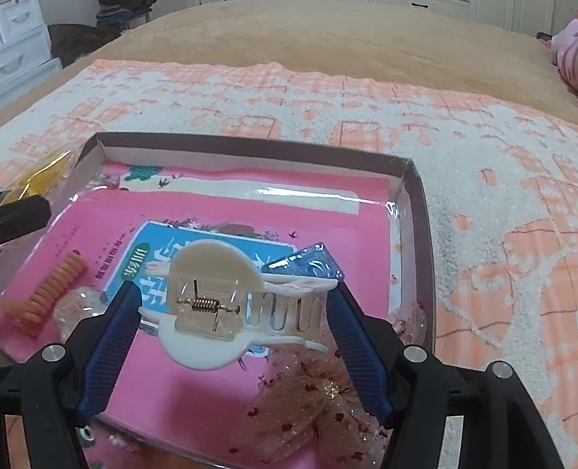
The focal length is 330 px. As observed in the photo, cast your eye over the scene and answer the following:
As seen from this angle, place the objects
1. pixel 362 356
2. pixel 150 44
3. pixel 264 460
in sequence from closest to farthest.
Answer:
pixel 362 356, pixel 264 460, pixel 150 44

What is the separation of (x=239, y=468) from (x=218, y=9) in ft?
4.582

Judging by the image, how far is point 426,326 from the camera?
156mm

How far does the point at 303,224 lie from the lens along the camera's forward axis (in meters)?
0.247

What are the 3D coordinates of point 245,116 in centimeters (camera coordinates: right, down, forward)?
(-4.8, -13.8, 36.5)

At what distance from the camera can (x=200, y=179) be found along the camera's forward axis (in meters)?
0.282

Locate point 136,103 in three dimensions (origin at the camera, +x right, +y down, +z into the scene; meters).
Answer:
(-0.215, -0.188, 0.407)

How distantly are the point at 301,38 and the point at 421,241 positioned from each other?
63.5 centimetres

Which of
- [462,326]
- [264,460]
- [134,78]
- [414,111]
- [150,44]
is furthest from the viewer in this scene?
[150,44]

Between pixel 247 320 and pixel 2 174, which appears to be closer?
pixel 247 320

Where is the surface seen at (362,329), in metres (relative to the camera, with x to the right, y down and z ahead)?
(0.022, 0.028, 0.093)

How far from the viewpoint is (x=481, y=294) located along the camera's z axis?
0.650ft

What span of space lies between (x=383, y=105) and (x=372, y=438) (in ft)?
1.199

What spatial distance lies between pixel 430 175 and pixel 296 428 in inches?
9.48

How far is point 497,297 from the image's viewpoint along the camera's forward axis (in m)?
0.195

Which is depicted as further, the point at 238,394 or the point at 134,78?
the point at 134,78

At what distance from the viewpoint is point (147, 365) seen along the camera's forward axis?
170 mm

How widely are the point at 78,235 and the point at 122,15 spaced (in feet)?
6.974

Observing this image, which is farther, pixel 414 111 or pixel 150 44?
pixel 150 44

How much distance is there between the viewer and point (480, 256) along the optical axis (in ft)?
0.717

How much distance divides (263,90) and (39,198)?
1.113 ft

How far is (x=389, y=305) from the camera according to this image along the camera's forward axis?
201 millimetres

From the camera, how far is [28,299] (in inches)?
7.49
